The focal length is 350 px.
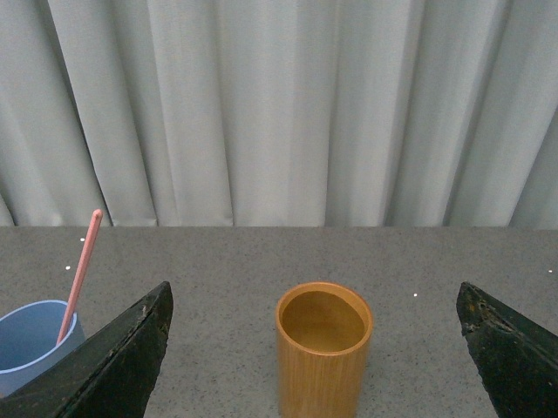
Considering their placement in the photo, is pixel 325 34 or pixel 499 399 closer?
pixel 499 399

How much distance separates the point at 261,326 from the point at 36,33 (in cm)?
51.3

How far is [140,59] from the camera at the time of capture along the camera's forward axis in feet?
1.69

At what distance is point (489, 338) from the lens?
8.5cm

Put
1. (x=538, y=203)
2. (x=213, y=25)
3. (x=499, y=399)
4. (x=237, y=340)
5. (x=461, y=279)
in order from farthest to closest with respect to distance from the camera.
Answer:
(x=538, y=203) > (x=461, y=279) > (x=213, y=25) > (x=237, y=340) > (x=499, y=399)

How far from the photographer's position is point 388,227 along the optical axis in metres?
0.64

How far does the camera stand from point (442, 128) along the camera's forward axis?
575 millimetres

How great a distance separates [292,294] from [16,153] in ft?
1.83

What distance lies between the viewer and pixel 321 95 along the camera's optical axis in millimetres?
529

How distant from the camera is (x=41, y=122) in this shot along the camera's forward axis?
53.9cm

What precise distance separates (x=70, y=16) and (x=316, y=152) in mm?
390

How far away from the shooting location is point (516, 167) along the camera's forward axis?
0.59 m

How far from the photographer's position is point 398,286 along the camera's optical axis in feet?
1.67

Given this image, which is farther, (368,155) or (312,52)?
(368,155)

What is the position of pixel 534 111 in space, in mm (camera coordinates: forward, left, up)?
(538, -400, 161)

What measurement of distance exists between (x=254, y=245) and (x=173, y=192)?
17.0cm

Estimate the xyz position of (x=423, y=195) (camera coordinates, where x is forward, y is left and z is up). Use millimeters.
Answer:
(647, -269, 33)
